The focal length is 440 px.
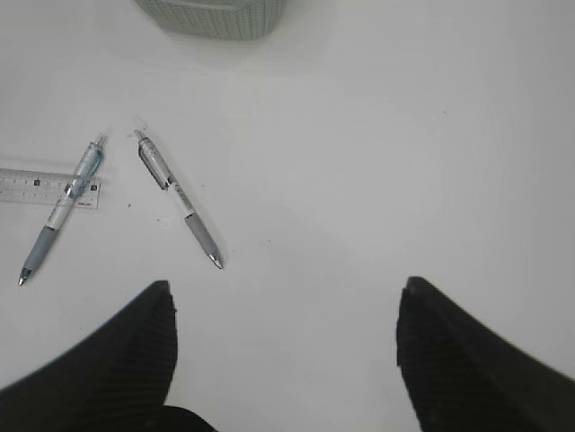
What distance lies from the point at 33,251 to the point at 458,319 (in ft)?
1.294

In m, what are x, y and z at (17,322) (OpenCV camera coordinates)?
(-0.239, 0.108, 0.391)

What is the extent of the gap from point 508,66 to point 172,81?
32.2cm

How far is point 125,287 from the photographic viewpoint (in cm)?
39.6

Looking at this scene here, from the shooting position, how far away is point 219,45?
427 millimetres

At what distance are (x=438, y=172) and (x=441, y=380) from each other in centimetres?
34.4

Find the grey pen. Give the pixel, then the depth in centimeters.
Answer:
(179, 199), 39.9 centimeters

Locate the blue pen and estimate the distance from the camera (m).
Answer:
[62, 208], 0.396 m

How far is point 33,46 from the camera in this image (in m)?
0.424

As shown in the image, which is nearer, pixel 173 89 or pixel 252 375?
pixel 252 375

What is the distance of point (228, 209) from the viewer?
40.7 centimetres

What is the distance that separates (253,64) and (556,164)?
0.299m

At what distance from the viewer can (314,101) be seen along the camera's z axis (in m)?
0.421

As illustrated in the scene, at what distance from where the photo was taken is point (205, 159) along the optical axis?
41.3 cm

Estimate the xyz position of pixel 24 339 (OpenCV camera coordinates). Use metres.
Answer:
(-0.232, 0.123, 0.389)

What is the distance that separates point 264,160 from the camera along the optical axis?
41.3 centimetres

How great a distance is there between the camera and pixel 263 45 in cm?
42.8
